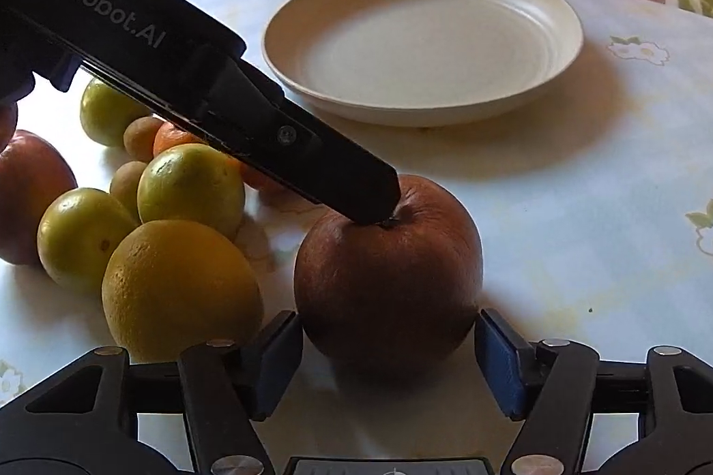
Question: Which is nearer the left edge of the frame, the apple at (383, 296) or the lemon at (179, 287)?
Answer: the lemon

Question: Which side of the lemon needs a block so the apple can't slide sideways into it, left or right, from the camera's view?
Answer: right

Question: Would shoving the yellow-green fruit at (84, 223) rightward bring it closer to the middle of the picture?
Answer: yes

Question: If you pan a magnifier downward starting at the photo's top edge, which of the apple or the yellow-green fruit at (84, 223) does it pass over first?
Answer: the yellow-green fruit

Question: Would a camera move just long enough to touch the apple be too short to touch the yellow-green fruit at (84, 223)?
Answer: yes

